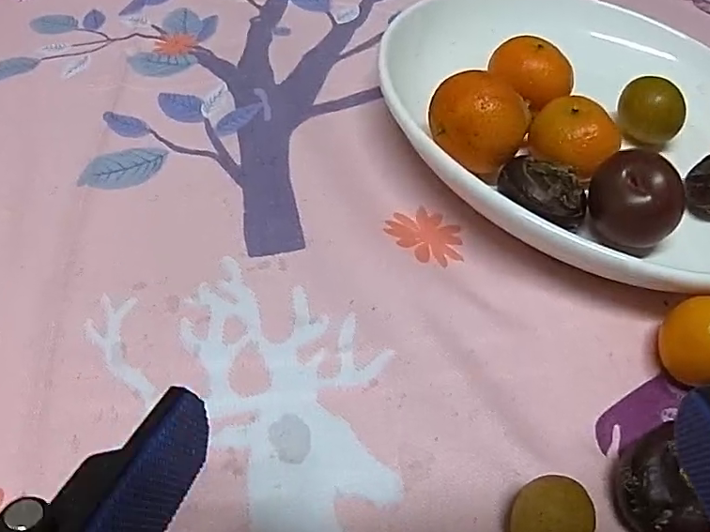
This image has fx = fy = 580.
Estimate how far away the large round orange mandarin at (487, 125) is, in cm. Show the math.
Physical size ≈ 4.2 cm
Opposite edges: (437, 87), (517, 149)
Size in the image = sqrt((517 - 437)^2 + (149 - 87)^2) = 101 px
Distance = focal length * physical size / size in the image = 580 * 4.2 / 101 = 24.1 cm
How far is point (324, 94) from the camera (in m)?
0.294
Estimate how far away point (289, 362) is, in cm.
18.8
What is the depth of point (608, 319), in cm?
22.0
